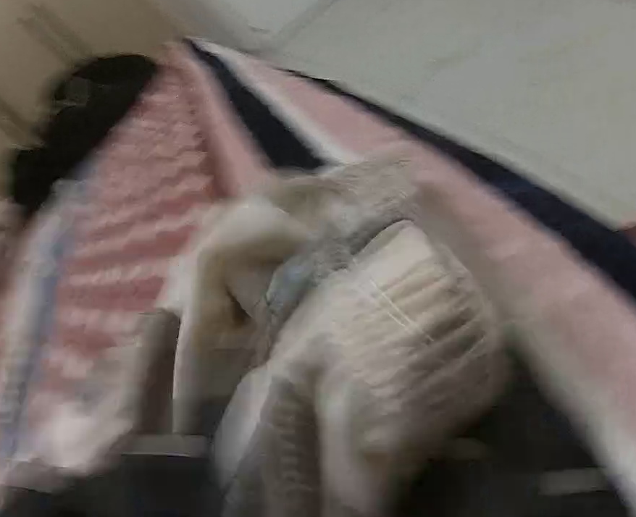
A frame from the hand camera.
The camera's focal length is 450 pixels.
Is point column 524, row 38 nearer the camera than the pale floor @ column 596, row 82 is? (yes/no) no
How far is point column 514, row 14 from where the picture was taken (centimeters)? Roughly 114.2 cm from the viewpoint.
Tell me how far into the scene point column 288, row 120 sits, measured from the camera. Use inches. It's about 12.8 in away.
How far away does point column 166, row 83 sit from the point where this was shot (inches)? 31.4 in or so.
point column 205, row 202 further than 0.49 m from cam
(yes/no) no
